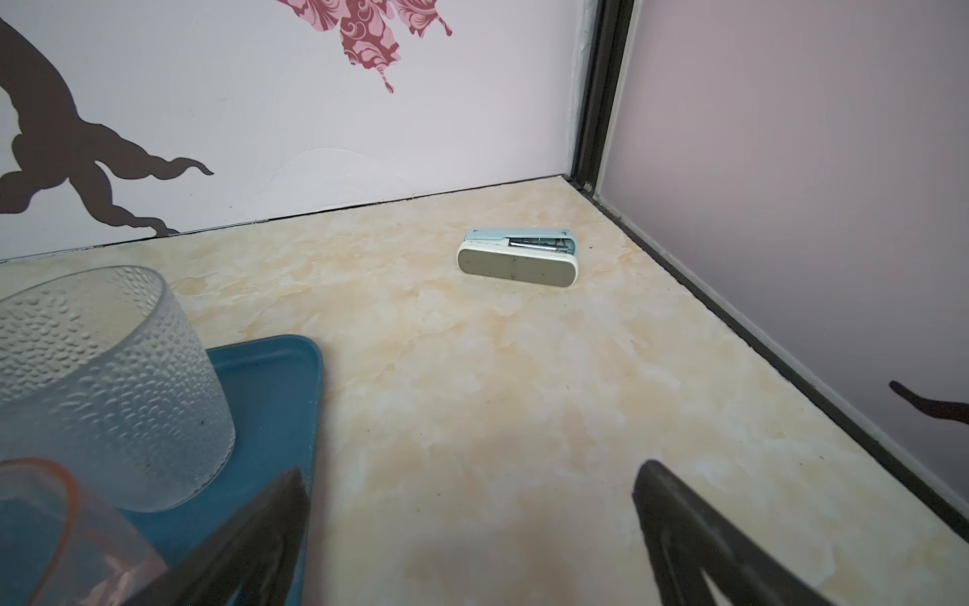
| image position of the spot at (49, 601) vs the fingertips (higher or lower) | Lower |
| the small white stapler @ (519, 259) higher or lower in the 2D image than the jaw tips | Higher |
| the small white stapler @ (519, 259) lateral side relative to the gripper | Right |
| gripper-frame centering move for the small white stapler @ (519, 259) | Right 38 millimetres / down 21 millimetres |
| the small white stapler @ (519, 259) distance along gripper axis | 217 millimetres |
